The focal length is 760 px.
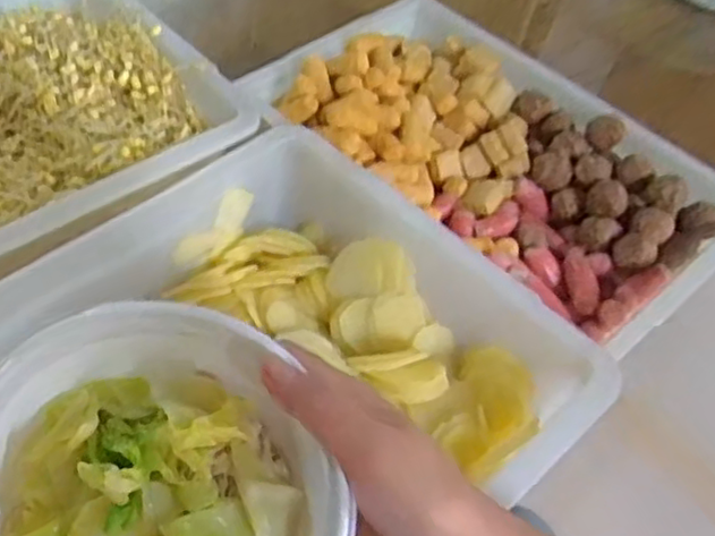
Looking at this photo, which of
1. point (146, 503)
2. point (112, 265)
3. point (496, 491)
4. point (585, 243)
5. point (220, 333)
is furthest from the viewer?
point (585, 243)

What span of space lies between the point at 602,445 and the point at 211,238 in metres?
1.046

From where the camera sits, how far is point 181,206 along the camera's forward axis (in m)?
0.481

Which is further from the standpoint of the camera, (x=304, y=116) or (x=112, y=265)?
(x=304, y=116)

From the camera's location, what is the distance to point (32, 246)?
0.459 metres

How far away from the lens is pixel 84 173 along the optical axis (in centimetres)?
49.5

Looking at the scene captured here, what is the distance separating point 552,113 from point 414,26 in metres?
0.141

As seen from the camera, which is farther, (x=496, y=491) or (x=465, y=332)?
(x=465, y=332)

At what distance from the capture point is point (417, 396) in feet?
1.506

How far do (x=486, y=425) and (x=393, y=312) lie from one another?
9.2cm

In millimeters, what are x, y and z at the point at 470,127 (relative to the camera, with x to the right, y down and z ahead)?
(81, -105, 604)

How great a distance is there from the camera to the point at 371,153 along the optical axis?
1.806 ft

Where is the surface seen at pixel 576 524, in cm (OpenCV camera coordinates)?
(37.3, 45.2, 140.6)

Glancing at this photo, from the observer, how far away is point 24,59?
54.8cm

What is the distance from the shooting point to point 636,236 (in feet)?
1.800

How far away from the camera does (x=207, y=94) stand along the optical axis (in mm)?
557

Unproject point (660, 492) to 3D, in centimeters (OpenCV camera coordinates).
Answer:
(48.1, 37.0, 133.4)

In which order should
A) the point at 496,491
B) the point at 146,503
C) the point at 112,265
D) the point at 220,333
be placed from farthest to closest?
the point at 112,265, the point at 496,491, the point at 220,333, the point at 146,503

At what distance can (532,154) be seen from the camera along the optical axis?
59.4 centimetres

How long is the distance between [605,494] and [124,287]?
3.729 feet

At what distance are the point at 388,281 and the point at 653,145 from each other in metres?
0.231

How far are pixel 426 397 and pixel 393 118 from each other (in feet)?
0.695

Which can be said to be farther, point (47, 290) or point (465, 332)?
point (465, 332)
